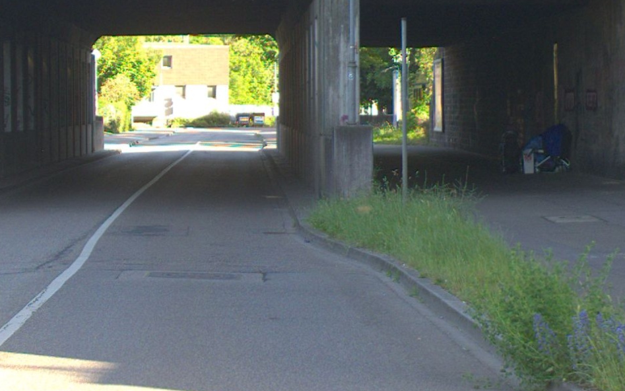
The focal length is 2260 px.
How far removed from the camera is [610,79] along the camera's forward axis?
168 feet

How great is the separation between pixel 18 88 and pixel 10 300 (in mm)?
34498

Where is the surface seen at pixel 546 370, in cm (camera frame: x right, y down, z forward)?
(143, 106, 1387)

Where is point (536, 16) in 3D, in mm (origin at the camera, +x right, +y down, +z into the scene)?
(5755, -4593, 58414)

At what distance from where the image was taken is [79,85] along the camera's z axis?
232 ft

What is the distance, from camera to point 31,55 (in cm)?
5668

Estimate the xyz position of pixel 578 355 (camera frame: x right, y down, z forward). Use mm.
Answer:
(1595, 949, 13663)

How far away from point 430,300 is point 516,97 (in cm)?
4833

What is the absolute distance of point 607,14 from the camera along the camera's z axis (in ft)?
168

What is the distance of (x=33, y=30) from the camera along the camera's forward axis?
186 feet

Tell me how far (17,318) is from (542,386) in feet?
17.7

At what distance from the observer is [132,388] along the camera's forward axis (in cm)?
1344

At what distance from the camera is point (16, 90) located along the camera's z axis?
176 ft

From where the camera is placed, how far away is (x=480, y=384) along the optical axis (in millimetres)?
14252

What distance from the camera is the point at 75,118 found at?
70736mm
